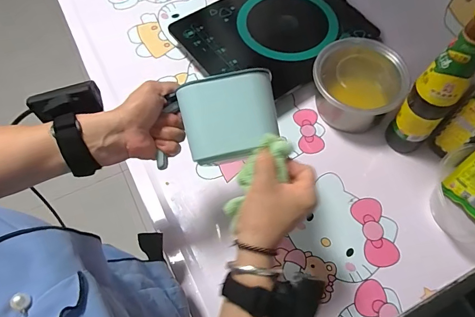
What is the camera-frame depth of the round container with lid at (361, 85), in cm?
60.8
